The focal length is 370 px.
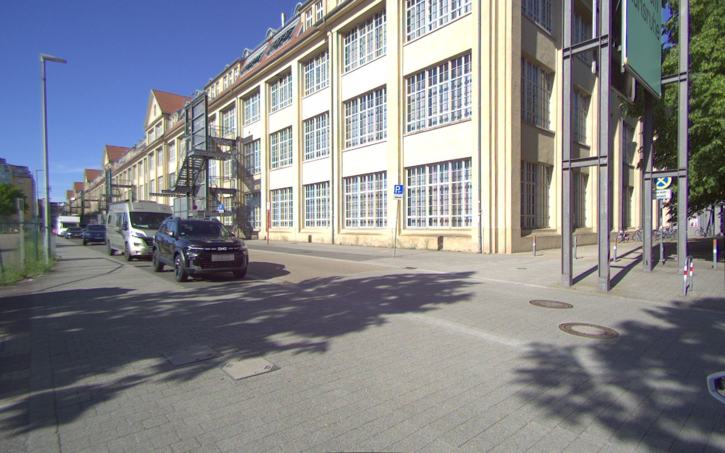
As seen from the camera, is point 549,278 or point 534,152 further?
point 534,152

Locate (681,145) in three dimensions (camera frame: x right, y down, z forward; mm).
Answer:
(11904, -3040, 13990)

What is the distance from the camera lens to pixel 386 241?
900 inches

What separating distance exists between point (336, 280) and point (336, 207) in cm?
1739

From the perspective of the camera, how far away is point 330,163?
27.1 metres

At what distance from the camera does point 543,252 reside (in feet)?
56.3

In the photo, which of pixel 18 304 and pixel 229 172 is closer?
pixel 18 304

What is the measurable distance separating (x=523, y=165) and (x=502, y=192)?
3.15m

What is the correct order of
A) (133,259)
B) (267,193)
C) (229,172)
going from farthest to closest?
(229,172), (267,193), (133,259)

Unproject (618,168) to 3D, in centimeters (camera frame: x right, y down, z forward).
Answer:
(2203, -505, 3231)

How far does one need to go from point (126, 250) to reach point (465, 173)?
16.1 metres

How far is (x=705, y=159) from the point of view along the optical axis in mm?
12849

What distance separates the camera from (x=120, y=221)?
15406 mm

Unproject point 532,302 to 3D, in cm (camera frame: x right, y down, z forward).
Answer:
(324, 137, 722)

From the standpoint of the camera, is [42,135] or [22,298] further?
[42,135]

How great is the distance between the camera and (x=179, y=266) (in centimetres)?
949

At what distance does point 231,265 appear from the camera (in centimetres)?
1022

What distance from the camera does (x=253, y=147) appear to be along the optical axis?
38.9 metres

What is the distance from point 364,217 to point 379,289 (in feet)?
55.6

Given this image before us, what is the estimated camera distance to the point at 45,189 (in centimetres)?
1244

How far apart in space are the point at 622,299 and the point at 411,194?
49.6ft

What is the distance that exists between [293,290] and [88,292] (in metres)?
4.31

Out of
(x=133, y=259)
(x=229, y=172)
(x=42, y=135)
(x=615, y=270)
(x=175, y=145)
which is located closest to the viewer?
(x=615, y=270)
